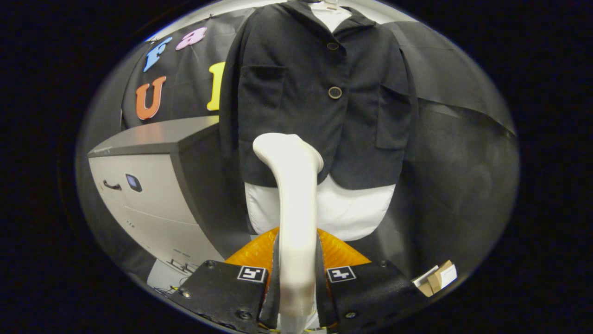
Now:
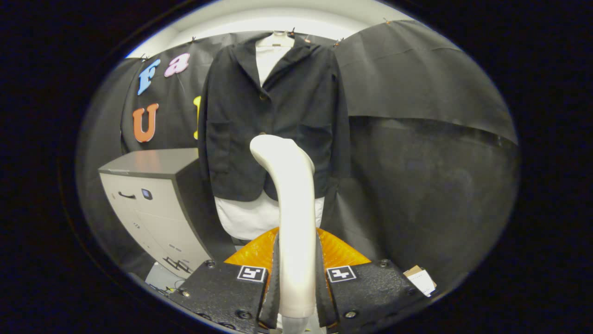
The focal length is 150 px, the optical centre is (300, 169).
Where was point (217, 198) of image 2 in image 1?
[248, 185]
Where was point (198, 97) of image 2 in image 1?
[216, 64]
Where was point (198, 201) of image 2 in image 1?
[215, 190]
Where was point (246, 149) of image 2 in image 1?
[308, 107]
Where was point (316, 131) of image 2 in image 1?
[397, 99]
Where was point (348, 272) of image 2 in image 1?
on the gripper
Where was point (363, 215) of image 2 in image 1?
[404, 206]
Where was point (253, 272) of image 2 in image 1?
on the gripper
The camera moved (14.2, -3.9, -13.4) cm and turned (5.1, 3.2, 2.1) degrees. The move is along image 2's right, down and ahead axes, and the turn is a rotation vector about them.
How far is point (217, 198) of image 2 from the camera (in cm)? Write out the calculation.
In image 1: (248, 185)
Lens distortion: too large to triangulate
Depth by eye ≈ 40.9 cm
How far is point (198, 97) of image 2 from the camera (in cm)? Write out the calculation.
In image 1: (216, 64)
Lens distortion: too large to triangulate
Depth by eye ≈ 64.4 cm
